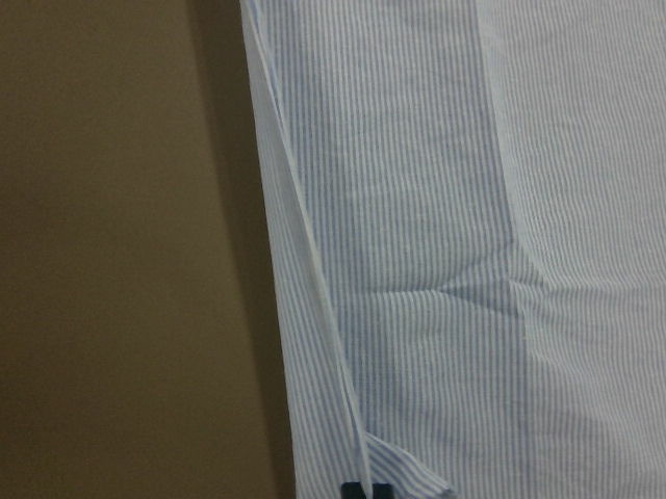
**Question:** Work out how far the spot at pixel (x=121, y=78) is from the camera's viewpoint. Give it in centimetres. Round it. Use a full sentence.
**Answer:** Looking through the camera, the spot at pixel (x=121, y=78) is about 19 centimetres away.

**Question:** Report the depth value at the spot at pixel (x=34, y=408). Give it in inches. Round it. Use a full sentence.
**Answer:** From where the picture was taken, the spot at pixel (x=34, y=408) is about 6 inches away.

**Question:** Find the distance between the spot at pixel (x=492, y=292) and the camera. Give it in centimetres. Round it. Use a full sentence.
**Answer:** The camera sees the spot at pixel (x=492, y=292) at a depth of 20 centimetres.

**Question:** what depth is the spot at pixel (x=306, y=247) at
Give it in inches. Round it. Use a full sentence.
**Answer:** From where the picture was taken, the spot at pixel (x=306, y=247) is about 7 inches away.

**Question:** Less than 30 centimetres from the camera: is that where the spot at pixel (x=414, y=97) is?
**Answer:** yep

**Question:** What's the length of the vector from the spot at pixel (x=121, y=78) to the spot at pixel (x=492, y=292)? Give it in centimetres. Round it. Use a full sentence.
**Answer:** The direct distance between the spot at pixel (x=121, y=78) and the spot at pixel (x=492, y=292) works out to 17 centimetres.

